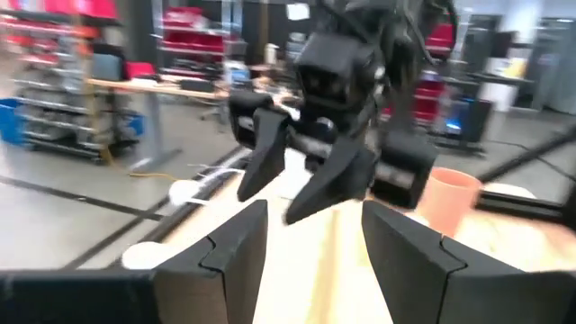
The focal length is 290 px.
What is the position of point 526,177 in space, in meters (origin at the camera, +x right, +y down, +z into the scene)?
(2.425, 0.135, 2.966)

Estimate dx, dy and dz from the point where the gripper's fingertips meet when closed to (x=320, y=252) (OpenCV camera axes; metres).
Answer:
(0.038, 0.120, 0.353)

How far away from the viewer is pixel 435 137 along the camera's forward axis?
12.712ft

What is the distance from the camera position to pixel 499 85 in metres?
3.46

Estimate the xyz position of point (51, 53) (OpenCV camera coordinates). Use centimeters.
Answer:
(-200.1, -93.2, 241.6)

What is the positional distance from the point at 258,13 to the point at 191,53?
1222mm

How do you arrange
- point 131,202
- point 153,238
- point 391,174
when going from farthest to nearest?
point 131,202 > point 153,238 > point 391,174

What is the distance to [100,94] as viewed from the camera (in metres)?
2.49

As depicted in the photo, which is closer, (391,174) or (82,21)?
(391,174)

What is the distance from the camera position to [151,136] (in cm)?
275.8

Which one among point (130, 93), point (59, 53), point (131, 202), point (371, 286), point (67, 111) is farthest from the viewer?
point (130, 93)

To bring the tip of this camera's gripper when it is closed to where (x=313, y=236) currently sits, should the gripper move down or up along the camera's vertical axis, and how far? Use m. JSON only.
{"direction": "down", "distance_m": 0.104}

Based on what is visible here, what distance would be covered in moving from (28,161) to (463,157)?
178.61 inches

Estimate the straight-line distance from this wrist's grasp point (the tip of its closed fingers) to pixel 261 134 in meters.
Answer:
0.14

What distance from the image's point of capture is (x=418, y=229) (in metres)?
0.08

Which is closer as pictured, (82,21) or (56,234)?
(56,234)

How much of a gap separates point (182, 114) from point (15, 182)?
7.854 feet

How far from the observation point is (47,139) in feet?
8.90

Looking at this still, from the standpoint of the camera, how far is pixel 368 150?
0.22 metres

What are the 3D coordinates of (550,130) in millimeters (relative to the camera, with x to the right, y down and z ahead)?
(3971, -515, 4403)

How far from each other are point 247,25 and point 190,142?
223.0 cm

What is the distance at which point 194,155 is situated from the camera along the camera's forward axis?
302.3 cm

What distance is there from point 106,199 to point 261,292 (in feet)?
7.15

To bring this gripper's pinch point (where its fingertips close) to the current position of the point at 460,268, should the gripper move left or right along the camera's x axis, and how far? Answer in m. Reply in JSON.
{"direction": "right", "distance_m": 0.024}

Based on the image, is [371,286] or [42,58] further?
[42,58]

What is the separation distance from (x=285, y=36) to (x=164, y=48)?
77.40 inches

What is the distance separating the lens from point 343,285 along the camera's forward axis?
0.40 m
